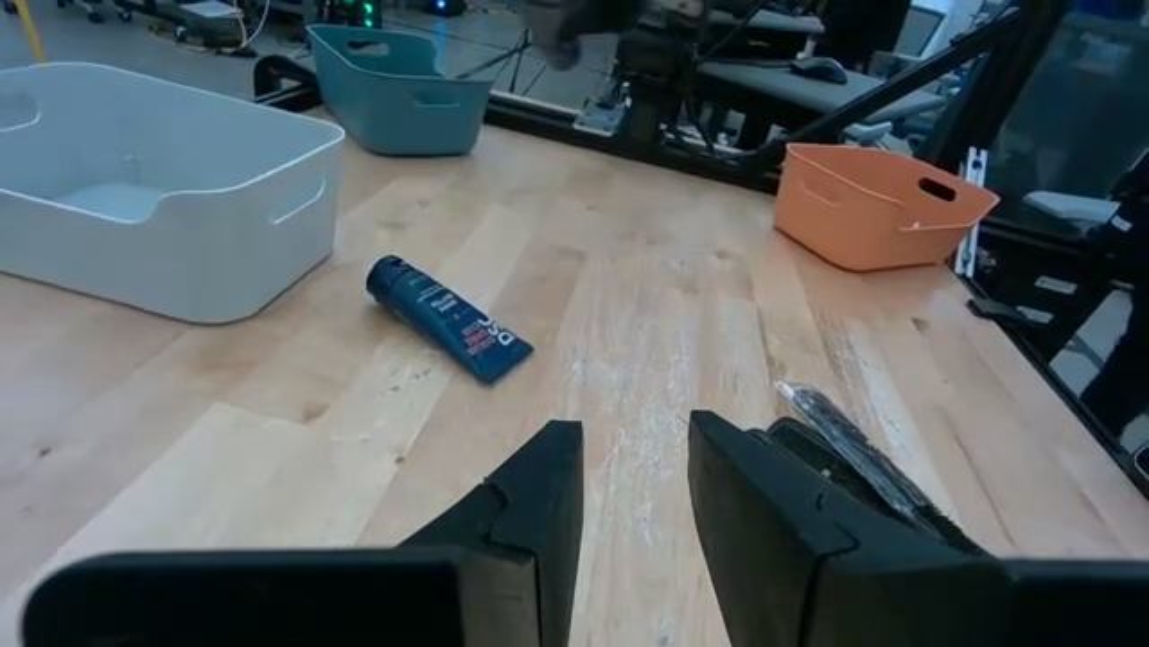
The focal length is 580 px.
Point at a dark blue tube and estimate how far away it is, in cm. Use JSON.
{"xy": [480, 344], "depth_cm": 32.9}
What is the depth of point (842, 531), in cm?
6.3
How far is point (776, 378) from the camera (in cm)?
37.9
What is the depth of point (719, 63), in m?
1.110
